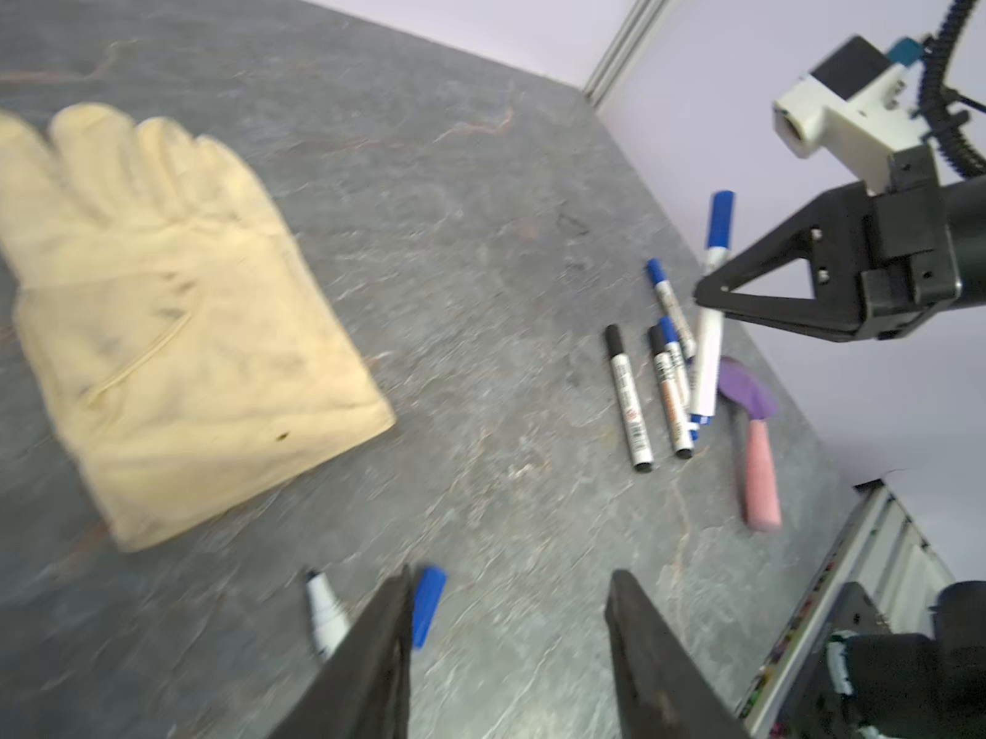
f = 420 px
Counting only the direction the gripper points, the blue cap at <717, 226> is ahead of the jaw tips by 203 mm.
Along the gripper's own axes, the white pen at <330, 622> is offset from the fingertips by 76 mm left, 96 mm down and 59 mm forward.
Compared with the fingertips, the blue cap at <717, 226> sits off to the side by 137 mm right.
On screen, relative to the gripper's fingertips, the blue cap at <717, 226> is higher.
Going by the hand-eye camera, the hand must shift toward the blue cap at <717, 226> up.
